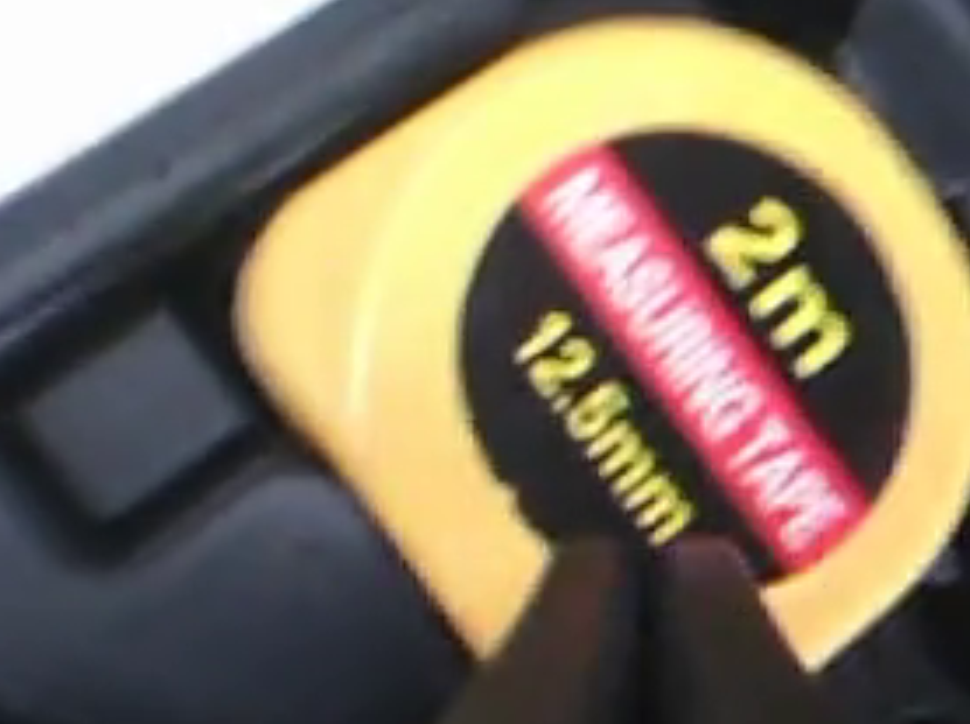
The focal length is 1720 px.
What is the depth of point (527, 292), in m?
0.138
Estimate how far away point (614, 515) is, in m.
0.138
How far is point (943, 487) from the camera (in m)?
0.146
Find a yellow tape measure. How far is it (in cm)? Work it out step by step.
Pixel: (618, 327)
Edge pixels: (453, 93), (856, 630)
Size in pixels = sqrt((856 - 453)^2 + (630 - 93)^2) = 671 px
Real size ≈ 5.5 cm
Depth = focal length * real size / size in pixels = 1720 * 5.5 / 671 = 14.1 cm
